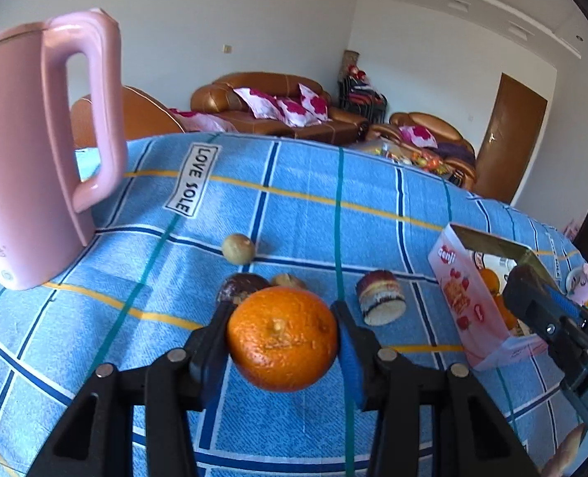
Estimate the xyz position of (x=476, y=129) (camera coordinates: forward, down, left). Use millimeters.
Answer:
(2928, -1717, -2889)

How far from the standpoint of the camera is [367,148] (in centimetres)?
179.7

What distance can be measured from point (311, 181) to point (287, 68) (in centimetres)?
324.0

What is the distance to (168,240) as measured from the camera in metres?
0.201

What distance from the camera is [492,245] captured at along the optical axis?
0.257m

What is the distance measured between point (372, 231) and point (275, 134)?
175.4cm

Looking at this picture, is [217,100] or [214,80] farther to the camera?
[214,80]

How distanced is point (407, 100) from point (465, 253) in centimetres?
423.7

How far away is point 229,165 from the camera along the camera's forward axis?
25.7cm

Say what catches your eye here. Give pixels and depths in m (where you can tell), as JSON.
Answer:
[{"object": "dark round fruit", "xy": [244, 285], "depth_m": 0.153}, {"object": "blue checked cloth", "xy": [297, 217], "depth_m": 0.249}, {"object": "pink kettle", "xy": [33, 159]}, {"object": "pale green fruit", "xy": [239, 249], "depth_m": 0.193}, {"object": "small brown fruit", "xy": [287, 281]}]

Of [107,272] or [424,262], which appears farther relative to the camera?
[424,262]

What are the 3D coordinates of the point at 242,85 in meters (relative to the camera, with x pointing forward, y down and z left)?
(2.070, -1.482, 0.478)

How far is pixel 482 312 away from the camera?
0.157 m

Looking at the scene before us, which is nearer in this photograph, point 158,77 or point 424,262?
point 424,262

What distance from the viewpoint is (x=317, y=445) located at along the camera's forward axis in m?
0.103

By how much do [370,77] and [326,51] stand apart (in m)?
0.899

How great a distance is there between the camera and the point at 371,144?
189.4cm

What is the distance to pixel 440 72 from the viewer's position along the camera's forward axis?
283.9 centimetres
